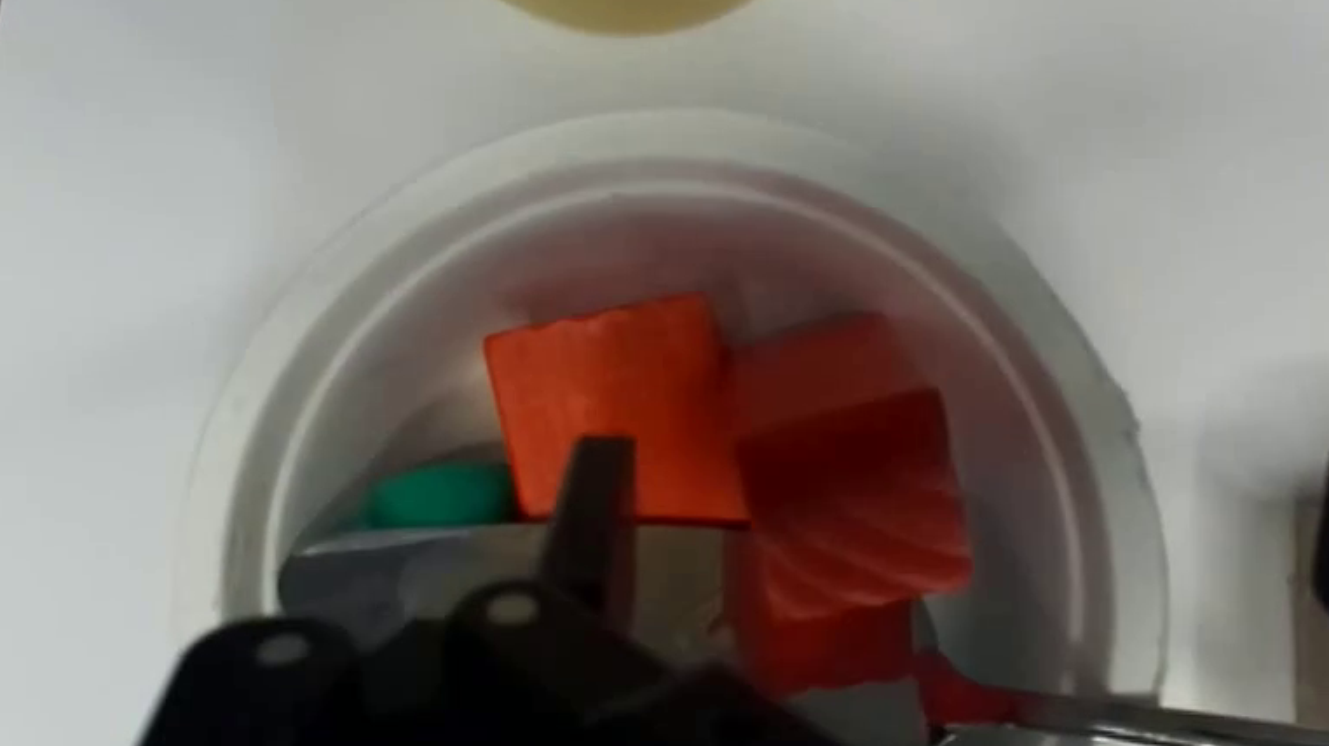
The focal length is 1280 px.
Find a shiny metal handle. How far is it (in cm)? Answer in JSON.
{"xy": [1230, 738], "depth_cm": 17.0}
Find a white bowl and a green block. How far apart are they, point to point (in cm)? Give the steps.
White bowl: at (689, 138), depth ≈ 19.7 cm
Green block: at (440, 492), depth ≈ 22.3 cm
Offset in the image plane ≈ 7.3 cm
Depth offset = 22.3 - 19.7 = 2.6 cm
Distance = √(offset in the image plane² + depth offset²) = √(7.3² + 2.6²) = 7.7 cm
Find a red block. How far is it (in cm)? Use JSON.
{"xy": [850, 459], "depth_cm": 17.8}
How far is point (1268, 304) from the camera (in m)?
0.252
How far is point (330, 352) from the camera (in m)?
0.211
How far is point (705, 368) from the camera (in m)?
0.212
